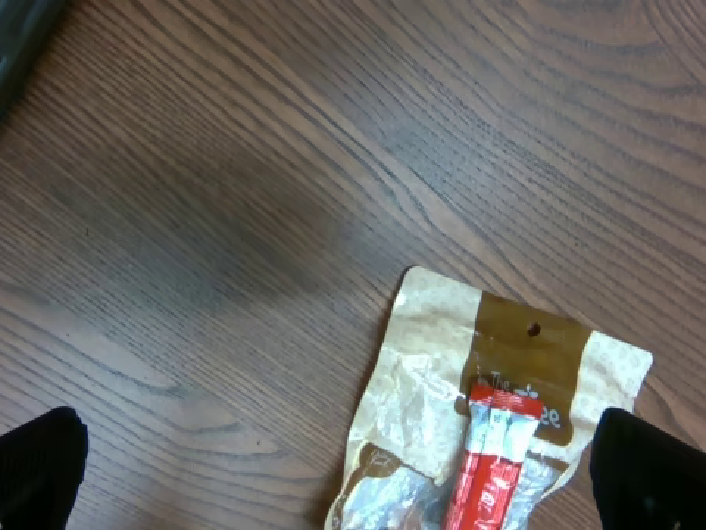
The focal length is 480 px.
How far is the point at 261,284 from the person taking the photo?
241 mm

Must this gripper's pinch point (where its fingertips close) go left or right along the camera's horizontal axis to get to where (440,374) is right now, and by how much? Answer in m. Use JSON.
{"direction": "right", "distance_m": 0.050}

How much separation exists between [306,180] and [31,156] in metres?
0.127

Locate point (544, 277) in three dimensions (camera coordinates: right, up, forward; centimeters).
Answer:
(10.1, -0.7, 25.8)

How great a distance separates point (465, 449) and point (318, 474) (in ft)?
0.291

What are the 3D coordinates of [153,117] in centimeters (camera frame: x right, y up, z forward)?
(-9.1, 6.7, 21.4)

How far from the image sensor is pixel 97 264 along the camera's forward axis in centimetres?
22.8

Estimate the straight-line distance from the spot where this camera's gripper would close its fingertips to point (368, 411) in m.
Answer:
0.167

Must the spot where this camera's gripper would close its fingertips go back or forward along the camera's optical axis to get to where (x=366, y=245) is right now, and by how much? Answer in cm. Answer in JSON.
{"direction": "forward", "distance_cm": 14.6}

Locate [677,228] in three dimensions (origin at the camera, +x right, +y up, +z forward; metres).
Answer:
(0.172, 0.019, 0.260)

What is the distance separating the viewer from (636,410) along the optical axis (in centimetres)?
28.7

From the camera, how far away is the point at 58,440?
0.271 feet

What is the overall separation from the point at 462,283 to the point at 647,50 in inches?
5.57

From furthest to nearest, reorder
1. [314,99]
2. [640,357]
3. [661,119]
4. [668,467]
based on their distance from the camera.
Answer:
[640,357]
[661,119]
[314,99]
[668,467]

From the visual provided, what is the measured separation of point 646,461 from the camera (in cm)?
7.6

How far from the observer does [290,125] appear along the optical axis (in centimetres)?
22.2

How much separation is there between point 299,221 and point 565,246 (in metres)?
0.140

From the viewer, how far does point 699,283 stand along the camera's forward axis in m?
0.270

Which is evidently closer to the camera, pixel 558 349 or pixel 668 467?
pixel 668 467

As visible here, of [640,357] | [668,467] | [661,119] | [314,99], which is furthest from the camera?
[640,357]

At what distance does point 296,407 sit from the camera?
0.261 meters

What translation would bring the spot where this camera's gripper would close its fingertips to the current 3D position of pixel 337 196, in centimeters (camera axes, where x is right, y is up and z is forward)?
(-0.2, 6.7, 13.8)

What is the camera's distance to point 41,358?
0.238 metres

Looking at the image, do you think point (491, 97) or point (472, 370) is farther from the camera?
point (472, 370)

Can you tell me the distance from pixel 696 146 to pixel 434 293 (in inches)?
6.00

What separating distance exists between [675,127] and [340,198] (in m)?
0.172
